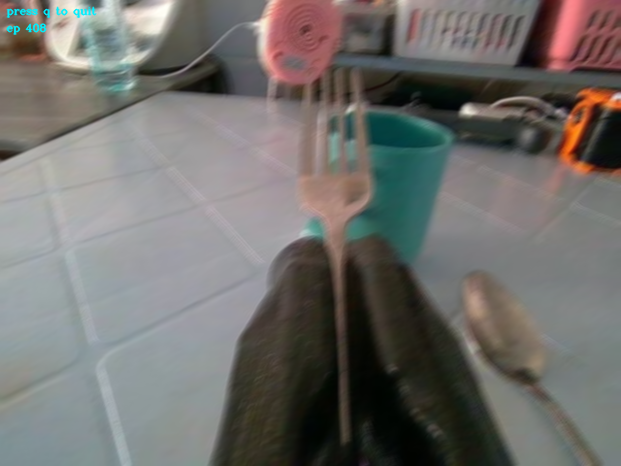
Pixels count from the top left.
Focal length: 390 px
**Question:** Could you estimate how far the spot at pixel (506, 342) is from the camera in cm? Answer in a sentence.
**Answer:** The z-distance from the camera to the spot at pixel (506, 342) is 20.3 centimetres.

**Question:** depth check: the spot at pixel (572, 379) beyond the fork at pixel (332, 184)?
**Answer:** Yes

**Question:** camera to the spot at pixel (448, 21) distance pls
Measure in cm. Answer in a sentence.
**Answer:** In camera coordinates, the spot at pixel (448, 21) has a depth of 63.9 centimetres.

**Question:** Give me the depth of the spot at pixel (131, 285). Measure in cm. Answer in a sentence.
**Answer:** The z-distance from the camera to the spot at pixel (131, 285) is 23.9 centimetres.

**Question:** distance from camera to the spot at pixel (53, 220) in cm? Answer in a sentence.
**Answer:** The camera is separated from the spot at pixel (53, 220) by 30.1 centimetres.

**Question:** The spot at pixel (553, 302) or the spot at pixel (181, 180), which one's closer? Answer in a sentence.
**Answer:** In the comparison between the spot at pixel (181, 180) and the spot at pixel (553, 302), the closer to the camera is the spot at pixel (553, 302).

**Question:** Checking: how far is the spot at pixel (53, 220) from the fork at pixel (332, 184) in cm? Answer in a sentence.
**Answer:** The straight-line distance between the spot at pixel (53, 220) and the fork at pixel (332, 184) is 27.2 centimetres.

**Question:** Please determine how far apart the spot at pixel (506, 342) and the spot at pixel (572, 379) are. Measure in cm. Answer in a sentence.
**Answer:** From the spot at pixel (506, 342) to the spot at pixel (572, 379) it is 4.0 centimetres.

